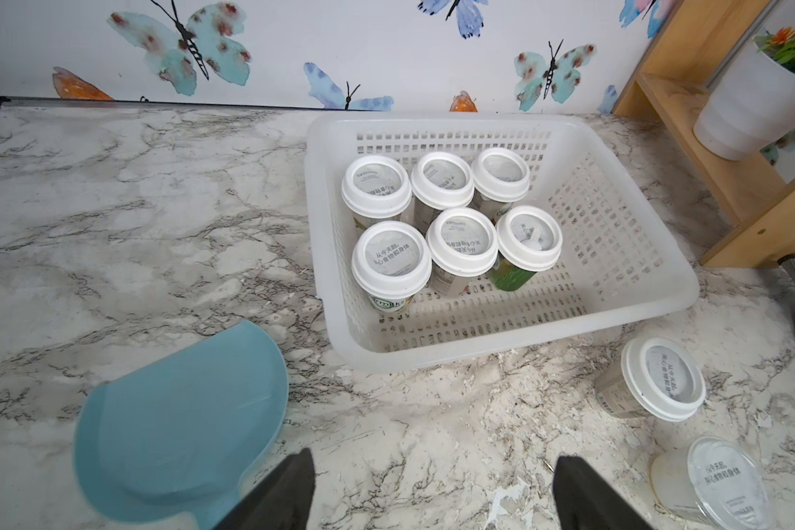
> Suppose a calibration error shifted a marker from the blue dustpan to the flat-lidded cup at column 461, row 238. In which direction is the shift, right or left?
Right
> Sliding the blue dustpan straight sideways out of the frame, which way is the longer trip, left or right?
Right
